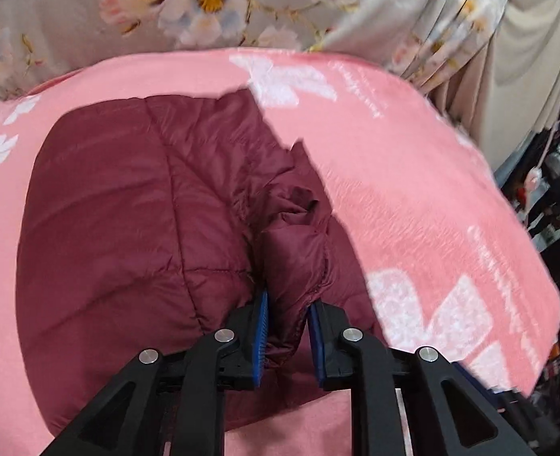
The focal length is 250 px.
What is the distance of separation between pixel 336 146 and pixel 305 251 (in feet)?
0.957

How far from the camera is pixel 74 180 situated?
155 mm

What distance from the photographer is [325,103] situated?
44.2 cm

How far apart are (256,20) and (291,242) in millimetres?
631

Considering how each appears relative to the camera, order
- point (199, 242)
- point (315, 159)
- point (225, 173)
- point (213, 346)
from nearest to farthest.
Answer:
point (213, 346)
point (199, 242)
point (225, 173)
point (315, 159)

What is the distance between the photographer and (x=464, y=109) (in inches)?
26.35

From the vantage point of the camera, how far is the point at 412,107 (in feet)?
1.920

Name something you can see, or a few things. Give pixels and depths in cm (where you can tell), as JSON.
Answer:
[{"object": "pink blanket", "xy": [426, 197], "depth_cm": 33.5}, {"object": "grey floral curtain", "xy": [205, 0]}]

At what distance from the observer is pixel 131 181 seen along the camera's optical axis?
0.541 ft

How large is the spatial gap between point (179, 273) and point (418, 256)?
252 millimetres

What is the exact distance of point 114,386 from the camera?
0.048 m

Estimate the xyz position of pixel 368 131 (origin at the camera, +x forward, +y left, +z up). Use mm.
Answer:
(418, -164, 180)

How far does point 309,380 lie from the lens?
0.135 metres

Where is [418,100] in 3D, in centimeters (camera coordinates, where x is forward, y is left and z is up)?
(63.2, -44.2, 40.9)

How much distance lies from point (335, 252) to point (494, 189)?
0.576 m

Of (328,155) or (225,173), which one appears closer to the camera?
(225,173)

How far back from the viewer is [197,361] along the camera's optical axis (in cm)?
6.2

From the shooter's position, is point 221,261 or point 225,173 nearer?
point 221,261
